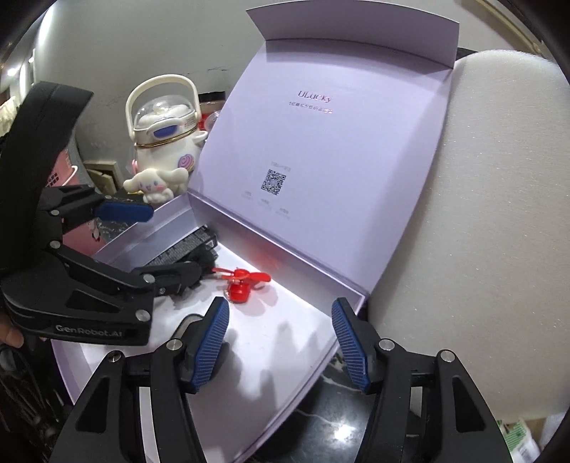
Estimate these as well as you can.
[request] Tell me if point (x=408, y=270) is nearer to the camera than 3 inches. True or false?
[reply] False
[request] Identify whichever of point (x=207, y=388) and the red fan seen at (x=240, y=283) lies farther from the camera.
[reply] The red fan seen at (x=240, y=283)
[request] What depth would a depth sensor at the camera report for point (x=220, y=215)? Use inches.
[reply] 8.5 inches
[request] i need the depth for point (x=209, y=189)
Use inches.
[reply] 8.6 inches
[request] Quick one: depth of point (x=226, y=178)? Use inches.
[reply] 8.2 inches
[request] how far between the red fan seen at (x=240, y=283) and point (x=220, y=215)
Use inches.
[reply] 2.8 inches
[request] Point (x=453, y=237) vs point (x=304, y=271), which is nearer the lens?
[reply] Point (x=453, y=237)
